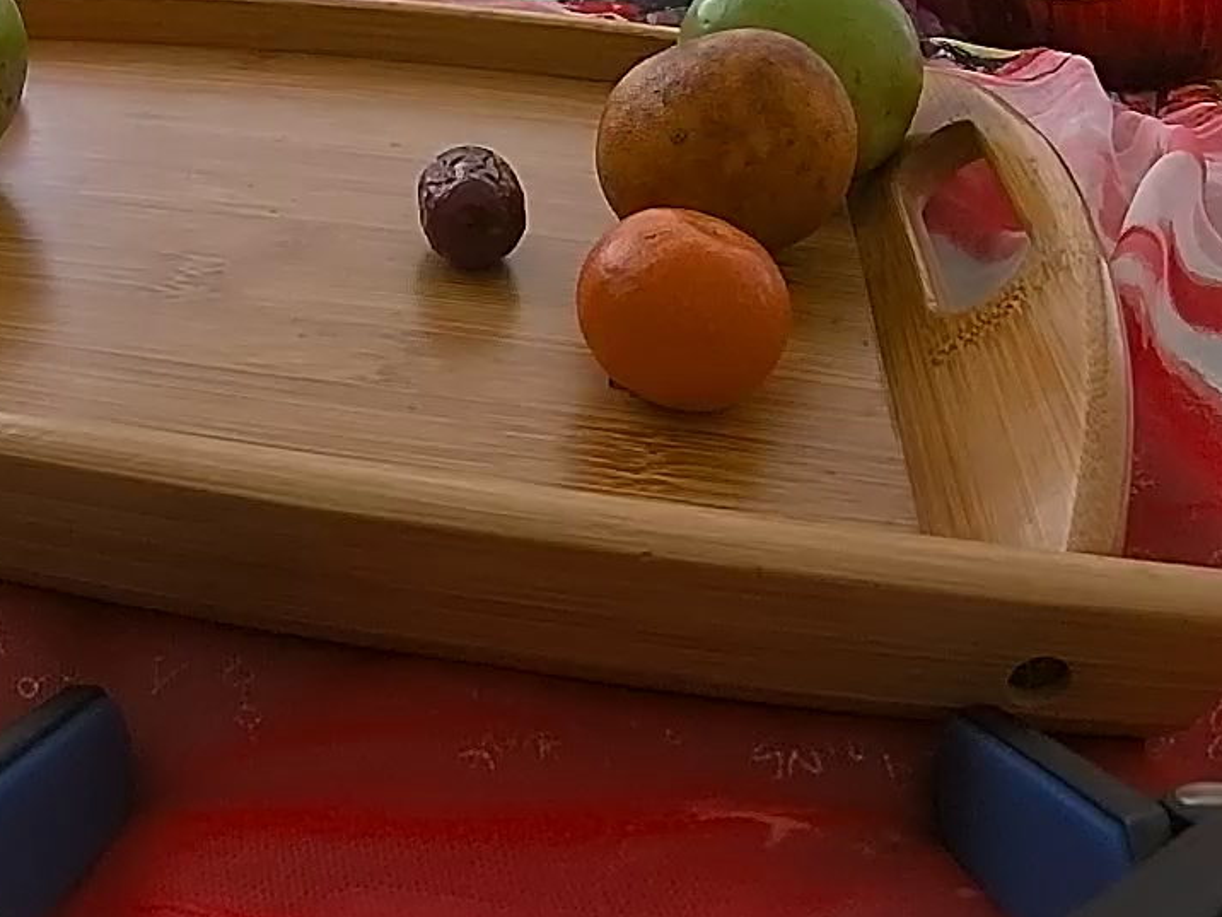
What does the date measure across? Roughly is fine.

That'd be about 21mm.

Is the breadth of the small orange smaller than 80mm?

Yes.

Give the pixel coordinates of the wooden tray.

(x=277, y=519)

